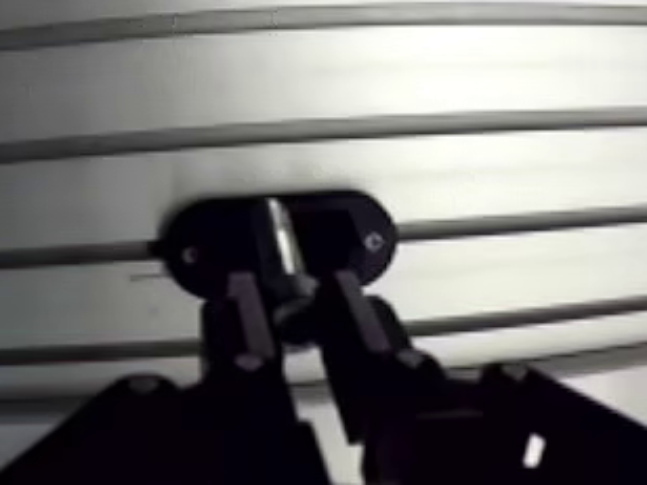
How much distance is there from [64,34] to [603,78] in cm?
25.3

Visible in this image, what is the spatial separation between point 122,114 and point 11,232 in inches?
2.93

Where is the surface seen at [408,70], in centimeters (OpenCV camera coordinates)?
(3.9, -7.6, 35.3)

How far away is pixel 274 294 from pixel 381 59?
0.201 metres

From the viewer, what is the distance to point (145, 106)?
0.337 m

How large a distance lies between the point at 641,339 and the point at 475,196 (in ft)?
0.457

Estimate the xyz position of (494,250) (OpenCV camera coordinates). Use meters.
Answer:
(0.084, 0.004, 0.390)

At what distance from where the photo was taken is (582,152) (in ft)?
1.255

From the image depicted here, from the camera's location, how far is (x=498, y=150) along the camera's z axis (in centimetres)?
37.3

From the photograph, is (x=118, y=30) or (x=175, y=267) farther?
(x=175, y=267)

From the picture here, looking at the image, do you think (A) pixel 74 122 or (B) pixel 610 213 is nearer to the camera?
(A) pixel 74 122

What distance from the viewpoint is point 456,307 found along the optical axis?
0.396 m

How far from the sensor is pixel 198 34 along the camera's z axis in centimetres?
33.2

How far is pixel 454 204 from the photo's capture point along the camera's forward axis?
1.239ft

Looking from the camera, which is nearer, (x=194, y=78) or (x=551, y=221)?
(x=194, y=78)

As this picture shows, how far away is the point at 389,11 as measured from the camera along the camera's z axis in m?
0.349

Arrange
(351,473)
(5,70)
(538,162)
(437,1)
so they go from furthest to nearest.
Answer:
1. (351,473)
2. (538,162)
3. (437,1)
4. (5,70)

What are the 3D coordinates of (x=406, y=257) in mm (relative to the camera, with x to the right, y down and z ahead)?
(39, 7, 382)

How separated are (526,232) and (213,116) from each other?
6.46 inches

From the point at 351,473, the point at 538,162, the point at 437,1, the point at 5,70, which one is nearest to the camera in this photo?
the point at 5,70

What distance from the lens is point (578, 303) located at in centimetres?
41.6

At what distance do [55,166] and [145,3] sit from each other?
8.2 centimetres

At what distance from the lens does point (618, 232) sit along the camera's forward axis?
401mm
